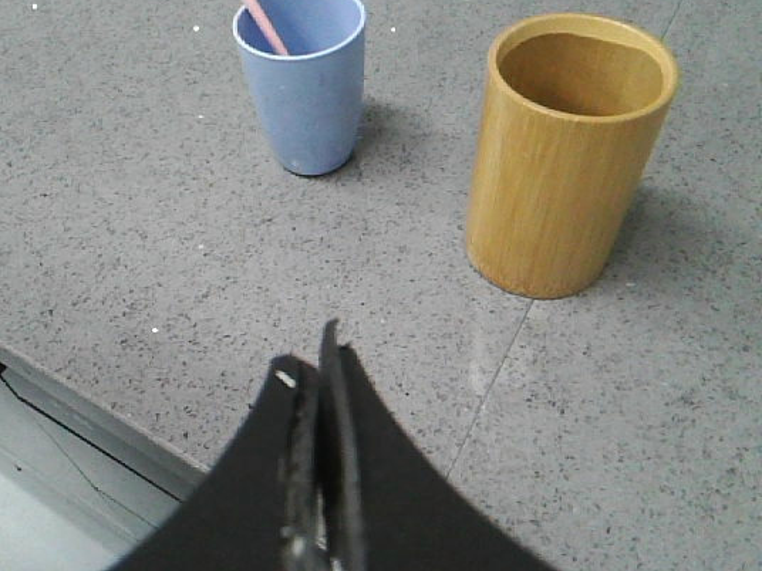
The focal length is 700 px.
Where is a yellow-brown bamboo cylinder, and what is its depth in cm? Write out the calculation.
Pixel: (580, 83)
Endpoints: (496, 284), (603, 18)
Span in pixels = √((603 − 496)² + (284 − 18)²) = 287 px
Real span ≈ 14.8 cm
Depth = focal length × real span ÷ span in pixels = 700 × 14.8 ÷ 287 = 36.1 cm
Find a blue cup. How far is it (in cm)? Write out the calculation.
Pixel: (309, 93)
Endpoints: (248, 79), (363, 79)
Span in pixels = 363 − 248 = 115 px
Real span ≈ 6.9 cm
Depth = focal length × real span ÷ span in pixels = 700 × 6.9 ÷ 115 = 42.0 cm
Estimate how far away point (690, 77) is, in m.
0.507
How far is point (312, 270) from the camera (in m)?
0.420
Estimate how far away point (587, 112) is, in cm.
37.3
